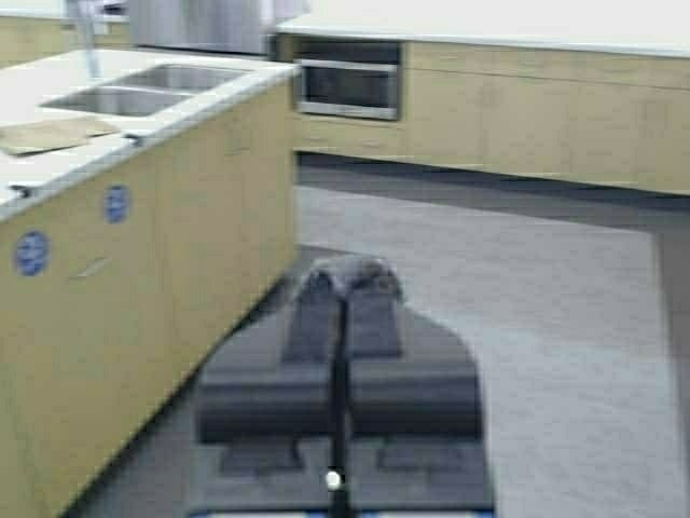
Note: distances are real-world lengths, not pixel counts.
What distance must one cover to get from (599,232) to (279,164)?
1.49m

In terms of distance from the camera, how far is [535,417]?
194.3 centimetres

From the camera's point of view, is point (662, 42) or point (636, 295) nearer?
point (636, 295)

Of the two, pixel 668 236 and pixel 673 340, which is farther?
pixel 668 236

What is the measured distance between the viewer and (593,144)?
325.9cm

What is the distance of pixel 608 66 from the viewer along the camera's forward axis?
3.10 meters

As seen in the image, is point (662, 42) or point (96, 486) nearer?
point (96, 486)

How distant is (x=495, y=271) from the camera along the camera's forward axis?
8.814 ft

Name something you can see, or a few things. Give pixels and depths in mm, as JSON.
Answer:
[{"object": "sink", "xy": [140, 80], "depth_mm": 2109}, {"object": "island", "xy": [140, 248], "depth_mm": 1681}]

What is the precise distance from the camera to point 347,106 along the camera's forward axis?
3439 millimetres

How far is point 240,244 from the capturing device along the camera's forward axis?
215.6 cm

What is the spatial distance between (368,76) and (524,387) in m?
1.85

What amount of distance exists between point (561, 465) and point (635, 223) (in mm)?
1621

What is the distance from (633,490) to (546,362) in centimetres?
53.3

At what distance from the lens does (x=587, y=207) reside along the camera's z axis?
324.2 cm

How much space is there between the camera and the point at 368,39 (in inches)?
127.92

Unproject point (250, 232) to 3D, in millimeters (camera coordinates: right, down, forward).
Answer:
(-396, -30, 2201)

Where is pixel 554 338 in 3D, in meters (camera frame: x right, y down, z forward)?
(0.592, 0.318, 2.289)
